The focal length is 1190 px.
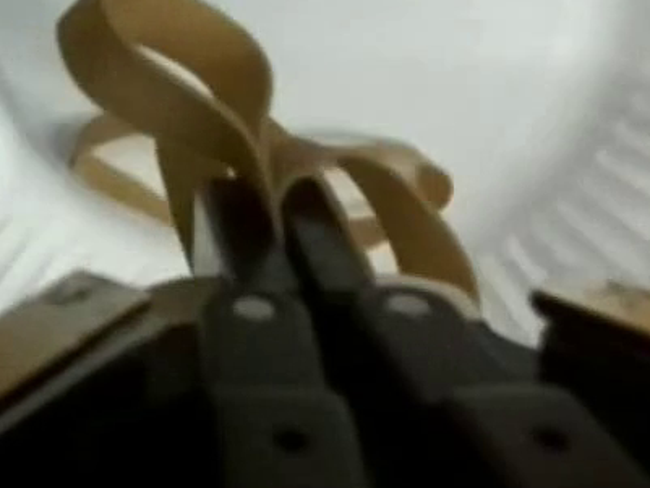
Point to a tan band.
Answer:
(109, 57)

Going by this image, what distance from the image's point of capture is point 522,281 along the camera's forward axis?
30.7 cm

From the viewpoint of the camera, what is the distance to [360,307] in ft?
0.425

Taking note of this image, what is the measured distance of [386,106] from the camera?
11.41 inches

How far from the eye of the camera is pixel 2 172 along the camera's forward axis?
29.4 centimetres

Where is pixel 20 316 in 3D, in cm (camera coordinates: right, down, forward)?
(-3.1, 0.8, 11.9)

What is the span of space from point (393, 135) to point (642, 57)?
56 mm

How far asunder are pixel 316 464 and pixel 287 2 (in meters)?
0.195

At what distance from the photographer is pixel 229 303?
0.415 ft

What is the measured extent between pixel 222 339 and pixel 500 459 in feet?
0.101

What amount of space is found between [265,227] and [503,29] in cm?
14.2

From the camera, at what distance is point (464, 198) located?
30.1 centimetres

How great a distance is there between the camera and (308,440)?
0.323 feet

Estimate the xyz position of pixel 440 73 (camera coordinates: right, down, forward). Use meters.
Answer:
(0.026, -0.040, 0.286)

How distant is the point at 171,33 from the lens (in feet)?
0.558
